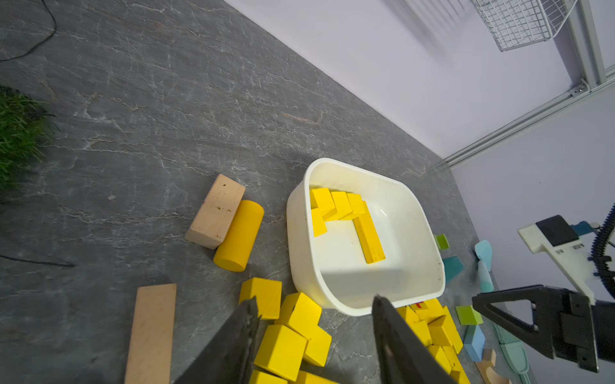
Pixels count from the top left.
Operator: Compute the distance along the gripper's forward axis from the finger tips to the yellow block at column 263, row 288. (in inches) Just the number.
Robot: 2.9
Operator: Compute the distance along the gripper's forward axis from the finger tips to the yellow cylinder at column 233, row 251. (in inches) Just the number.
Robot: 3.4
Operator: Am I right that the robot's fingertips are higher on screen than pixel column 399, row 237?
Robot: No.
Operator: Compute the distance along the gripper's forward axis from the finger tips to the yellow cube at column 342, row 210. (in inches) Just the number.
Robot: 7.7
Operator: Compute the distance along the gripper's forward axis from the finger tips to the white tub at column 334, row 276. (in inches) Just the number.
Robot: 5.5
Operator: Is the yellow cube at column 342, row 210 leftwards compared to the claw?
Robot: No.
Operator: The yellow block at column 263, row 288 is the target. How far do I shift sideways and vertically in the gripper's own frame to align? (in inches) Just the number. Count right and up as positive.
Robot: -1.6, -2.9
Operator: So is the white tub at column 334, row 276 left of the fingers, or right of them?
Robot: right
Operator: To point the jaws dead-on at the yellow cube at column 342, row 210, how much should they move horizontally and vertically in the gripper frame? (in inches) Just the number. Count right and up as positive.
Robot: 1.8, -2.9
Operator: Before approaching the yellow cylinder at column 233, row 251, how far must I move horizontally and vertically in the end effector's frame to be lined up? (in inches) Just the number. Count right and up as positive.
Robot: -2.7, -1.8
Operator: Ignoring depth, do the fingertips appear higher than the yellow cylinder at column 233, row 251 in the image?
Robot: No.
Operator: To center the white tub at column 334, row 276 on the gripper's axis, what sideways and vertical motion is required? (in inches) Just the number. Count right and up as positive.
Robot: 1.2, -5.3
